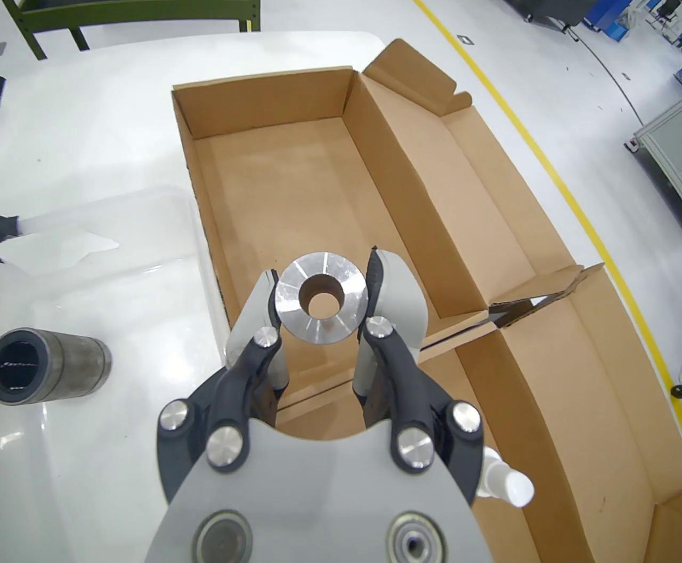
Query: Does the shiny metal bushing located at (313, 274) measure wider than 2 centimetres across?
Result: yes
